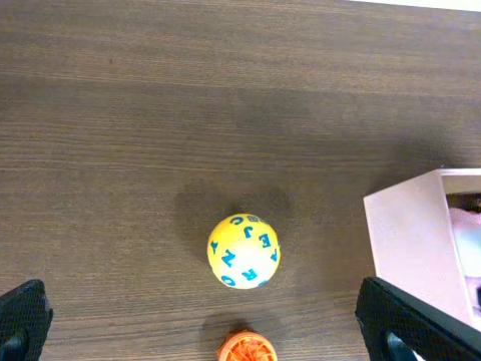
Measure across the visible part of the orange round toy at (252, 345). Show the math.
Real size ≈ 4.4 cm
Endpoints: (222, 345), (272, 345)
Apparent size = 272 - 222 = 50 px
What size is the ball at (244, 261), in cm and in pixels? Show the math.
Real size ≈ 6.3 cm
Endpoints: (244, 214), (244, 288)
Apparent size = 288 - 214 = 74 px
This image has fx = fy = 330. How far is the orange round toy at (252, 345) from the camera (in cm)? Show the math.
Distance = focal length · real size / apparent size = 330 · 4.4 / 50 = 29.0 cm
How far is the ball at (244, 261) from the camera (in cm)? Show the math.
Distance = focal length · real size / apparent size = 330 · 6.3 / 74 = 28.1 cm
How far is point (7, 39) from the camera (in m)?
0.368
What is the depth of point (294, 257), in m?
0.340
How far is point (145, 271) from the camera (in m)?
0.317
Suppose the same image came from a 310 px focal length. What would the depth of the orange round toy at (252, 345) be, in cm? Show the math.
Distance = focal length · real size / apparent size = 310 · 4.4 / 50 = 27.3 cm
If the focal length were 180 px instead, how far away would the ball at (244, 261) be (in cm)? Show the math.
Distance = focal length · real size / apparent size = 180 · 6.3 / 74 = 15.3 cm
